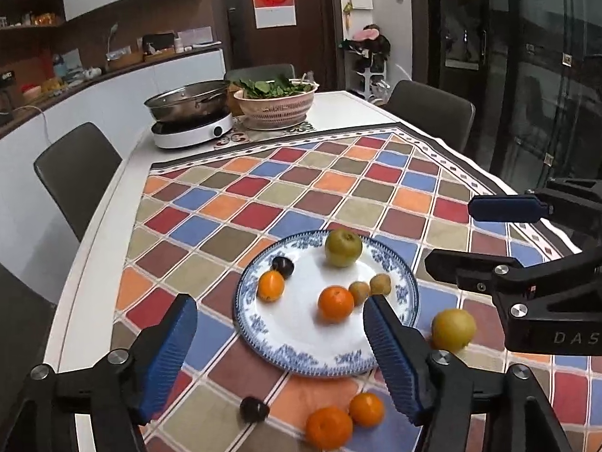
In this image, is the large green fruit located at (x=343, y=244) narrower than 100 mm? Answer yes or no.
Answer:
yes
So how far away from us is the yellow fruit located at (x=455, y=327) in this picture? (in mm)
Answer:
240
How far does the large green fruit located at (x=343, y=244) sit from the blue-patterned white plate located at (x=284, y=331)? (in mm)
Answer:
126
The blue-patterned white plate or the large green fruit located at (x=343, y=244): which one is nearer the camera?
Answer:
blue-patterned white plate
